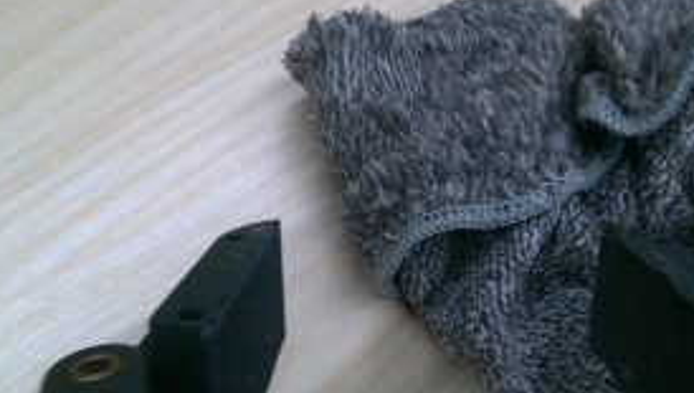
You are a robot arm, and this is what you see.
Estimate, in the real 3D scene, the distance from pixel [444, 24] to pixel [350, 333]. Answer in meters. Estimated: 0.095 meters.
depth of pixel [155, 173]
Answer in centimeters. That's 15.9 centimeters.
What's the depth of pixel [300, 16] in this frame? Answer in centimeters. Its depth is about 19.8 centimeters.
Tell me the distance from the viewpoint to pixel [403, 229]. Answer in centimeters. It's 13.0 centimeters away.
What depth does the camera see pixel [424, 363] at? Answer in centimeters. It's roughly 13.9 centimeters from the lens.
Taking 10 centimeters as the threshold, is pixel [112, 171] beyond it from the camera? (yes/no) Yes.
